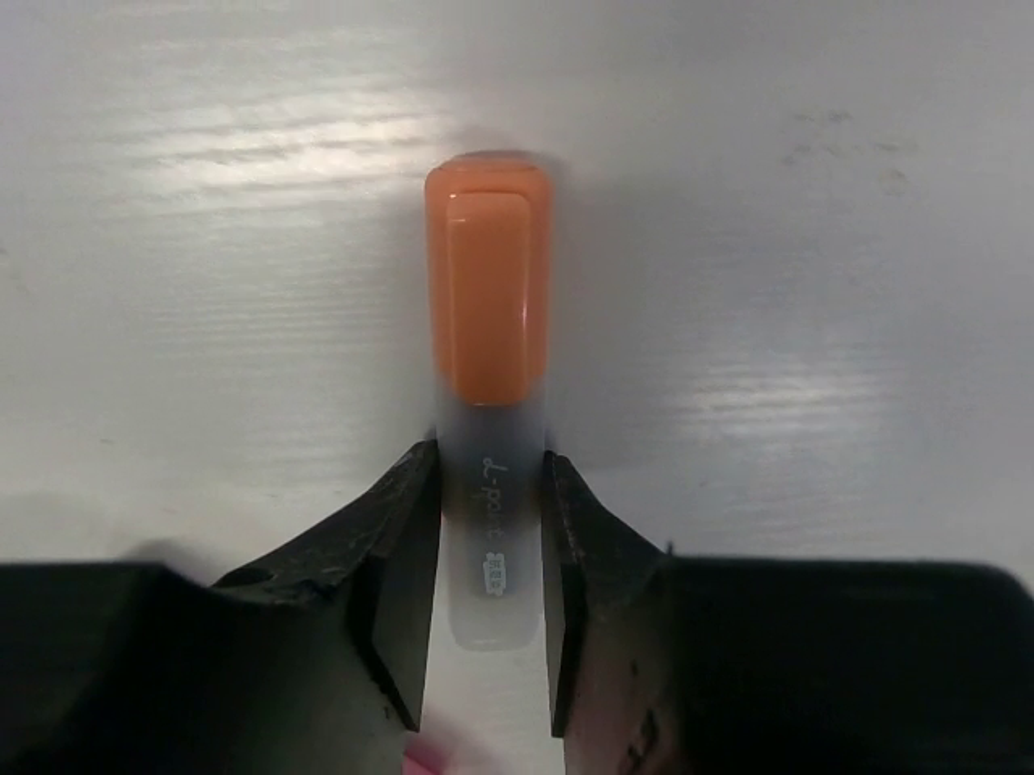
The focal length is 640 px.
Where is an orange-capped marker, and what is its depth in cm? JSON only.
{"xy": [490, 201], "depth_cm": 11.1}
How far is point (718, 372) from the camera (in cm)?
14.3
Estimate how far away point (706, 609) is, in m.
0.03
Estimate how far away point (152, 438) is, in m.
0.15
